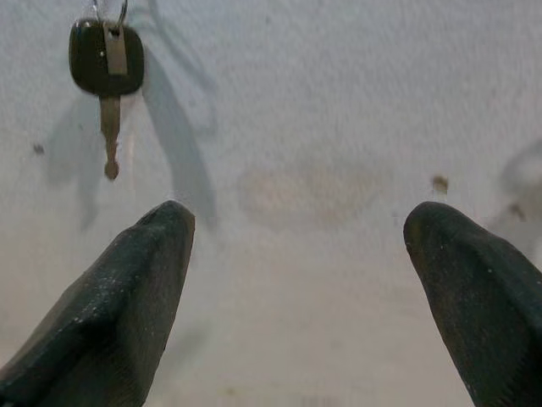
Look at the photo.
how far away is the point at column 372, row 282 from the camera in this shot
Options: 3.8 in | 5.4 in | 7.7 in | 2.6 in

7.7 in

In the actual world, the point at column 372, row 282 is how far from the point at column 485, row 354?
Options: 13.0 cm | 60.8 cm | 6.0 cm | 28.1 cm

13.0 cm

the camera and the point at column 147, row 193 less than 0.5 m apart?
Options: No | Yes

Yes

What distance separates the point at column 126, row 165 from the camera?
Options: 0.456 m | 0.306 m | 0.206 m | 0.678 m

0.206 m

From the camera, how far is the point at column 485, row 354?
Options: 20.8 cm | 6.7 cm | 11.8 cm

6.7 cm

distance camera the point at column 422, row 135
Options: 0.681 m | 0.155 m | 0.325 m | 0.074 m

0.155 m

